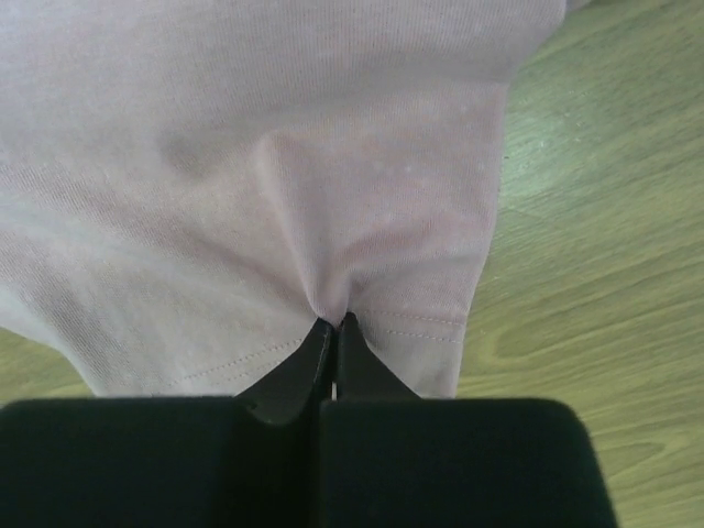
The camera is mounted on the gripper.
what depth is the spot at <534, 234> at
About 13.6 cm.
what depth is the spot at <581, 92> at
About 11.7 cm.
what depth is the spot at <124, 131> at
About 12.4 cm.
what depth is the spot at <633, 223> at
About 13.4 cm.
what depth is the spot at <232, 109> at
About 12.1 cm.
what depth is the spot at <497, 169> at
About 12.6 cm.
